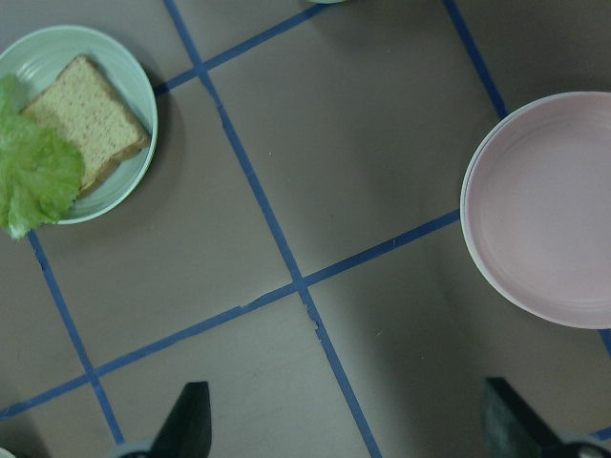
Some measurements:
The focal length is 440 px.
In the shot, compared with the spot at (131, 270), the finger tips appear lower.
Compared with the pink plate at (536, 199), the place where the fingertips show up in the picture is lower.
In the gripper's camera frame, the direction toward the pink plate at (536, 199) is up.
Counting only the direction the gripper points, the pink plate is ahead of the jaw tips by 25 cm.
